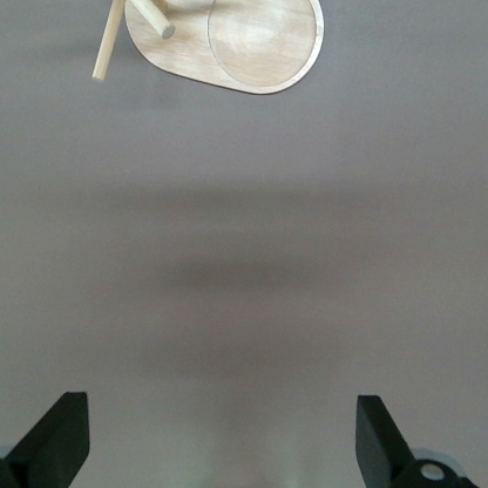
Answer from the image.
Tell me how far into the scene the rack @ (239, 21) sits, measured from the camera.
48.8 cm
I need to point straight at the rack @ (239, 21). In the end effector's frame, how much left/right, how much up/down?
0.5 cm to the left and 25.9 cm up
